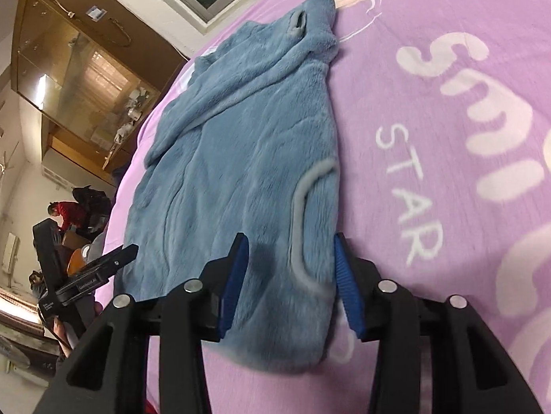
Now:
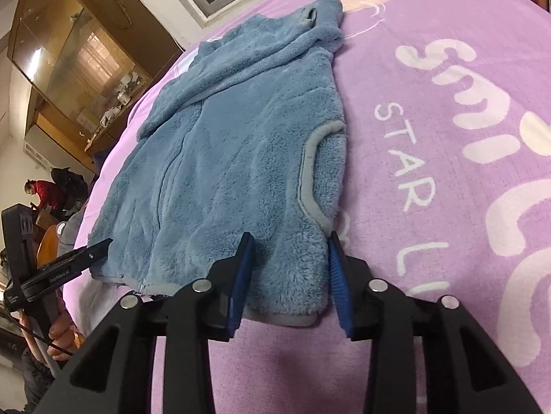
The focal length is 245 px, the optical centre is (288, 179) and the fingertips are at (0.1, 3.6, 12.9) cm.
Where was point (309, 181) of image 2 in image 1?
[299, 241]
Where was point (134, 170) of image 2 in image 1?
[144, 203]
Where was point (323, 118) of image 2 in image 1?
[310, 160]
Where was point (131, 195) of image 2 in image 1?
[143, 229]
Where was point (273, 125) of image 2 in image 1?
[264, 168]
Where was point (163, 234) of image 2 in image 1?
[172, 277]
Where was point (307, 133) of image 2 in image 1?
[297, 179]
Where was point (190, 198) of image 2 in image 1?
[193, 242]
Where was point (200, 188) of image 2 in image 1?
[201, 231]
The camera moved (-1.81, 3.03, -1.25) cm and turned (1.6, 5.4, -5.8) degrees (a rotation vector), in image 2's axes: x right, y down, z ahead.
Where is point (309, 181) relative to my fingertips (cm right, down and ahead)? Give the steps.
In image 1: (299, 241)
Lens distortion: small
With the camera's turn undone = (299, 241) rotated by (-1.6, -5.4, 5.8) degrees = (269, 248)
Parallax in y = 248 - 181 = 67 px
Pixels from centre = 248 - 179 = 69 px
Depth = (focal length × move down - pixels from centre × move ahead) / parallax = (245 × 3.03 - 69 × (-1.25)) / 67 = (742.35 - (-86.25)) / 67 = 828.6 / 67 = 12.4 cm
Right of the camera = (x - centre x) × depth / focal length = (309 - 288) × 12.4 / 245 = 1.1 cm
Down from the camera = (y - centre y) × depth / focal length = (181 - 179) × 12.4 / 245 = 0.1 cm
From the fingertips = (right, down, depth) - fingertips = (1.1, 0.1, 12.4) - (0.1, 3.6, 12.9) = (1.0, -3.5, -0.5) cm
Between the fingers? no
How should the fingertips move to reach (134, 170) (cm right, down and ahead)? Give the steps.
In image 1: (144, 203)
Lens distortion: too large to triangulate
Estimated depth ≈ 27.9 cm
Right of the camera ≈ -20.5 cm
Down from the camera ≈ -1.2 cm
From the fingertips = (right, down, depth) - fingertips = (-20.5, -1.2, 27.9) - (0.1, 3.6, 12.9) = (-20.6, -4.8, 15.0) cm
Between the fingers? no
